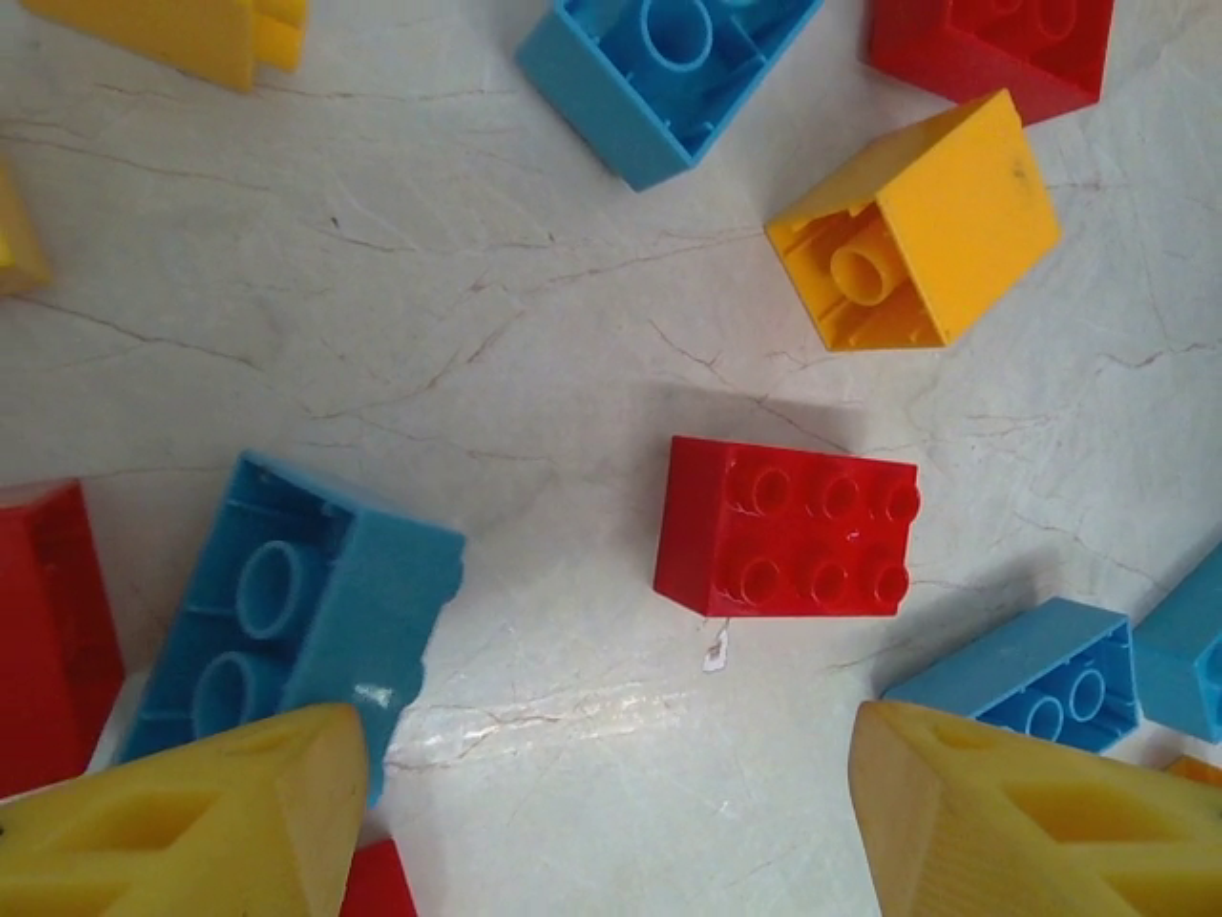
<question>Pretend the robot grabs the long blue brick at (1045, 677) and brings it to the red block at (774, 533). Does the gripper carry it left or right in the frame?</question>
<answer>left</answer>
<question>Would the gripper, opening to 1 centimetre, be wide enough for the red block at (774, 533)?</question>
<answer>no</answer>
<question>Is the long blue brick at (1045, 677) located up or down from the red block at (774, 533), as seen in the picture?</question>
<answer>down</answer>
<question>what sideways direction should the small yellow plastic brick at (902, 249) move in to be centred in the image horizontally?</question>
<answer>left</answer>
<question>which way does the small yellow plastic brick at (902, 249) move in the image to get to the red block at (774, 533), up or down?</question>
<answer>down</answer>
